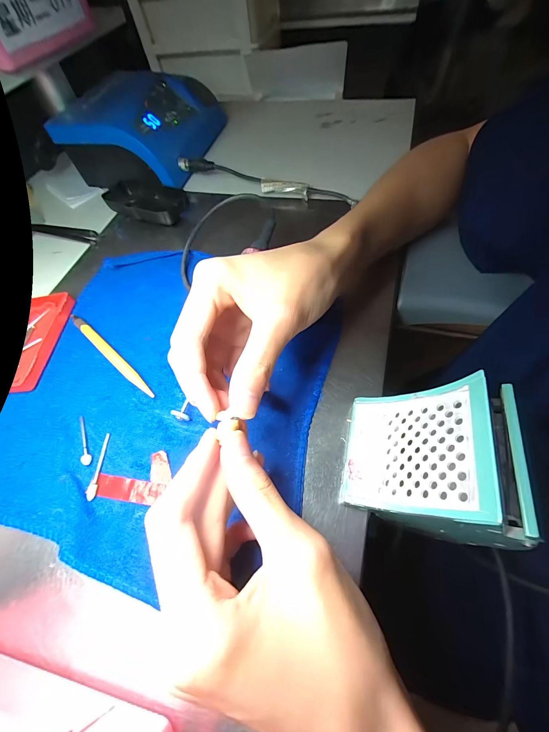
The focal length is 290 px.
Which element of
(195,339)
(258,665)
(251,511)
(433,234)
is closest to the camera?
(258,665)

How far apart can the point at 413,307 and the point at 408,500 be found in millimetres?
187

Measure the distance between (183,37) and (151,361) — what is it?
1006 millimetres

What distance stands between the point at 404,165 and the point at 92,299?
331 mm

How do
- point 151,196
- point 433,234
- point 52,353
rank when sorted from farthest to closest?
point 151,196 → point 433,234 → point 52,353

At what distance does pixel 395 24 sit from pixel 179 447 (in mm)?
1336

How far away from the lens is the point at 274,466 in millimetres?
203

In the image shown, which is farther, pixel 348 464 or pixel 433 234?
pixel 433 234

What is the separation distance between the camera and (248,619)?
10.6 centimetres

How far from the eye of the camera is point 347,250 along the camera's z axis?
19.1cm

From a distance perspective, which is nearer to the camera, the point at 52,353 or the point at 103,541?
the point at 103,541

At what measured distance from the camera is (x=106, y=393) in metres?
0.244

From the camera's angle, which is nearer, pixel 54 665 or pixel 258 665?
pixel 258 665

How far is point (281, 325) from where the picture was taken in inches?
6.22

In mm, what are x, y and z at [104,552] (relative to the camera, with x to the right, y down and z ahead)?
(-107, 117, 182)

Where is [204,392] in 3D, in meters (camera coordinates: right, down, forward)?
(-0.037, 0.014, 0.152)

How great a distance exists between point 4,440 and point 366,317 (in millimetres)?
328

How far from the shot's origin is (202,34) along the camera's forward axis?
74.3cm

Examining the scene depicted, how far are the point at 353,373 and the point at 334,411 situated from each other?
38 mm

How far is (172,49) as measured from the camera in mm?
805

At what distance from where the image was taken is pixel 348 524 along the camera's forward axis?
18.5 cm

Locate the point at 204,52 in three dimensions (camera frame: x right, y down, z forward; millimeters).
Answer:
(-193, -857, 791)

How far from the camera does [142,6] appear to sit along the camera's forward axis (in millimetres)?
738
